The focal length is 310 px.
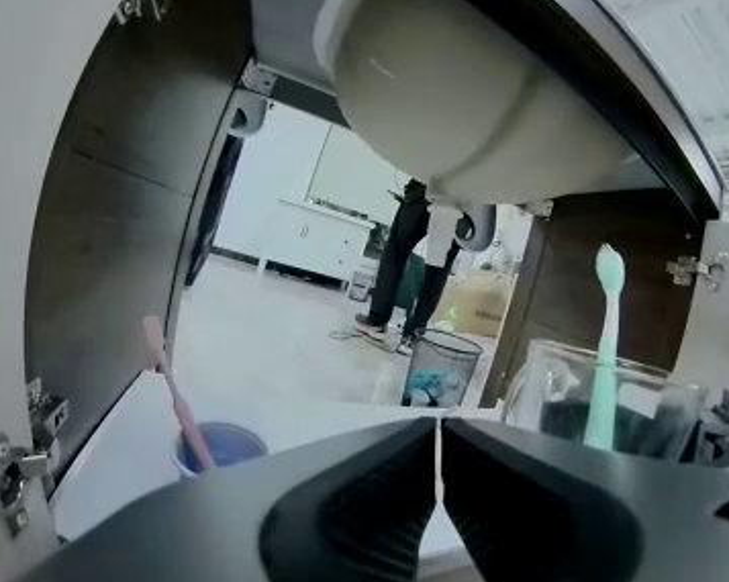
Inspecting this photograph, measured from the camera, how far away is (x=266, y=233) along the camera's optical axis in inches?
119.25

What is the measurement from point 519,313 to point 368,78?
2.105 ft

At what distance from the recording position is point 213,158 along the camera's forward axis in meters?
0.490

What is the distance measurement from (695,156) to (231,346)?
4.444 ft

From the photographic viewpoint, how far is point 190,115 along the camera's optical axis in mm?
333

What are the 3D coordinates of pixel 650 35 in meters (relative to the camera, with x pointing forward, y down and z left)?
(1.346, -2.111, -2.228)

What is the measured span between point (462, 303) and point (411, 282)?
72.5 centimetres

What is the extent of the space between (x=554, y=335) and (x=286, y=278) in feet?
9.251

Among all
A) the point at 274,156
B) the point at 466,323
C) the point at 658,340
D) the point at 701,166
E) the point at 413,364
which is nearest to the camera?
the point at 701,166

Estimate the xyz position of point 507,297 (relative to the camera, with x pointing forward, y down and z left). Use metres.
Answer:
(2.883, 0.075, -1.430)

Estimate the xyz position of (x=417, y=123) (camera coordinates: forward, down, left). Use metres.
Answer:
(0.329, -0.198, -0.057)

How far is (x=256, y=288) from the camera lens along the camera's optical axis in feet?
7.433

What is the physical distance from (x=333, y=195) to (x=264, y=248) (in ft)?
3.820

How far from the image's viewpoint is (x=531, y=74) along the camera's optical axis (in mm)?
241

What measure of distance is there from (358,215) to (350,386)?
9.915 ft

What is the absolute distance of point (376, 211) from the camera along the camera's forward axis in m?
3.878

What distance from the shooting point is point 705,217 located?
0.966ft

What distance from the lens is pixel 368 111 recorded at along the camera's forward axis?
35.8 cm

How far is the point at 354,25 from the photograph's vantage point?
0.944 ft

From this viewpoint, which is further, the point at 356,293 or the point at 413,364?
the point at 356,293

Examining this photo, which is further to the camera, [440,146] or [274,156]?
[274,156]

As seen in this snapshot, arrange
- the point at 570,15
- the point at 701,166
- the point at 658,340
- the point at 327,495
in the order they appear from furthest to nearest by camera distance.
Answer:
the point at 658,340
the point at 701,166
the point at 570,15
the point at 327,495

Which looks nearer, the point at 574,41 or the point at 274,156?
the point at 574,41
